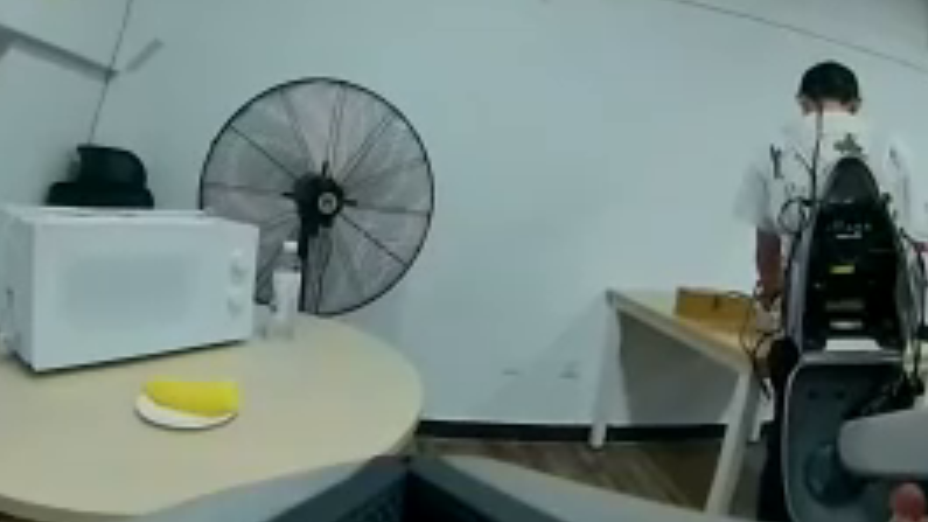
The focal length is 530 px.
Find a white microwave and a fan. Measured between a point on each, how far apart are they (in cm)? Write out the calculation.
White microwave: at (92, 285), depth ≈ 82.8 cm
Fan: at (320, 159), depth ≈ 173.9 cm
Gap across the image ≈ 39.7 cm
Depth gap = 173.9 − 82.8 = 91.1 cm
Total distance = √(gap across the image² + depth gap²) = √(39.7² + 91.1²) = 99.4 cm
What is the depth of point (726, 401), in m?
2.346
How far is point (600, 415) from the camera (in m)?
2.298
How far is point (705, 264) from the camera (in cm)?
232.7
